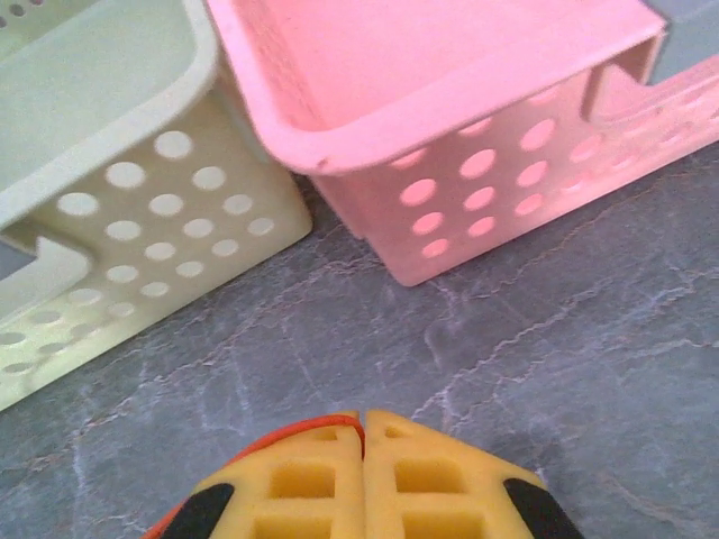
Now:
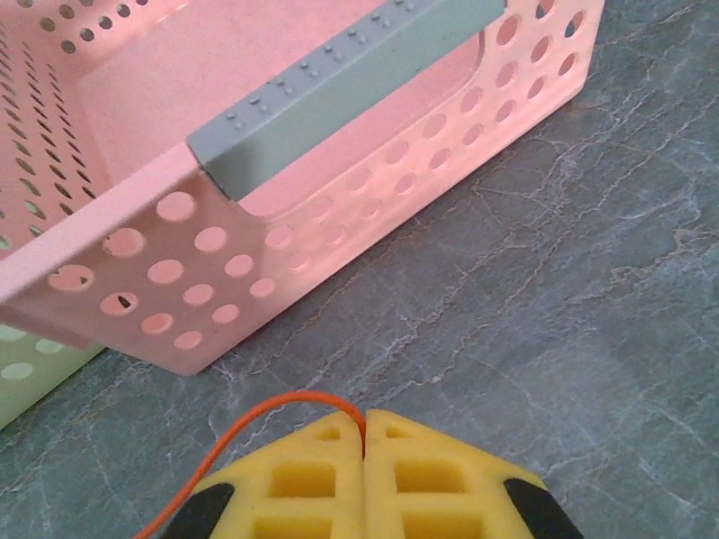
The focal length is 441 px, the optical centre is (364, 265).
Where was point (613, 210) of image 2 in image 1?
out of view
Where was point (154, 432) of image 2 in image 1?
[360, 338]
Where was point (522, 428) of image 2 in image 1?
out of view
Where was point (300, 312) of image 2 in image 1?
[537, 240]
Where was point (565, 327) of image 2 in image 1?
out of view
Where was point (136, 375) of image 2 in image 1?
[334, 275]
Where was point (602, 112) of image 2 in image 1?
out of view
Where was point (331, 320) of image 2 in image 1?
[578, 255]
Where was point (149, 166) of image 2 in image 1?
[583, 17]
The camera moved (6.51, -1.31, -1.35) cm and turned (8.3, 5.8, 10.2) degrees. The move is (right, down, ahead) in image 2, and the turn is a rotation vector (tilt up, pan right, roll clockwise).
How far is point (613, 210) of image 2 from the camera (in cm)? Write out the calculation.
Match in image 1: out of view, so can't triangulate
Estimated depth ≈ 14.8 cm
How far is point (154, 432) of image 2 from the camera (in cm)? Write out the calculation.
Match in image 1: (360, 338)
Lens distortion: small
Without the rotation = (360, 338) rotated by (-8.3, -5.8, -10.2) degrees = (334, 410)
Disparity in x = 334 - 154 = 180 px
Pixels from centre = 334 - 364 = -30 px
Depth = (focal length * move right - pixels from centre * move ahead) / disparity = (441 * 6.51 - (-30) * (-1.35)) / 180 = (2870.91 - 40.5) / 180 = 2830.41 / 180 = 15.7 cm
